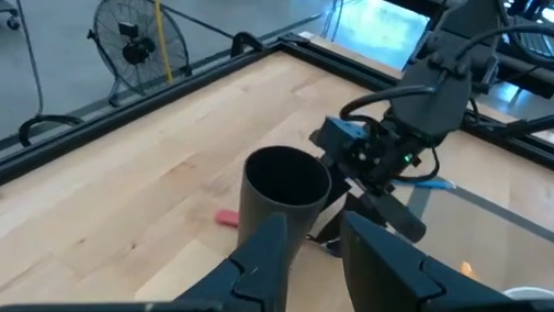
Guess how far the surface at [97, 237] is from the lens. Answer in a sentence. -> The distance from the camera to the surface at [97, 237] comes out to 14 inches.
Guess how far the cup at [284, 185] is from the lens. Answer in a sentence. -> The distance from the camera to the cup at [284, 185] comes out to 14 inches.
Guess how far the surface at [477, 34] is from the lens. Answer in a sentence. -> The distance from the camera to the surface at [477, 34] comes out to 14 inches.
